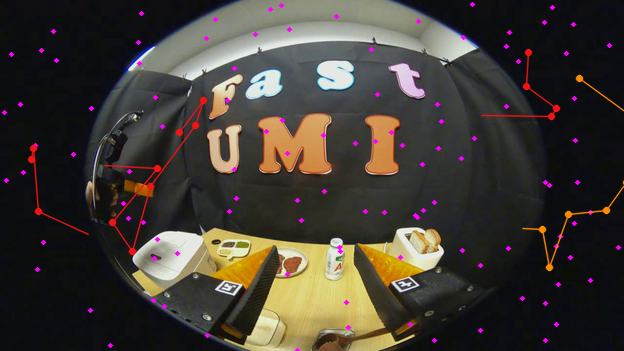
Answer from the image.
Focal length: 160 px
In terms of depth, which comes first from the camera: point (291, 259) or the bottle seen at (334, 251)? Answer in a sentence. Of point (291, 259) and the bottle seen at (334, 251), the shallower in depth is the bottle seen at (334, 251).
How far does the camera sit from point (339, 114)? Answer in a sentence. The distance from the camera to point (339, 114) is 25.5 inches.
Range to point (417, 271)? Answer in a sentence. From the lens, point (417, 271) is about 2.9 inches away.
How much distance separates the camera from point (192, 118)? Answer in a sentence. The image puts point (192, 118) at a depth of 32.8 inches.
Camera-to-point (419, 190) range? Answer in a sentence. Point (419, 190) has a depth from the camera of 24.8 inches.
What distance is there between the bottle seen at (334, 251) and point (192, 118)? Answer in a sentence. Taking depth into account, the bottle seen at (334, 251) and point (192, 118) are 51.7 inches apart.
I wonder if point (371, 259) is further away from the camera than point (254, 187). No
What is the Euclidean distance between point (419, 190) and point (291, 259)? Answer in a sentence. The distance separating point (419, 190) and point (291, 259) is roughly 26.8 inches.
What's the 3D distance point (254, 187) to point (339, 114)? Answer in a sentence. The estimated distance from point (339, 114) to point (254, 187) is 23.9 inches.
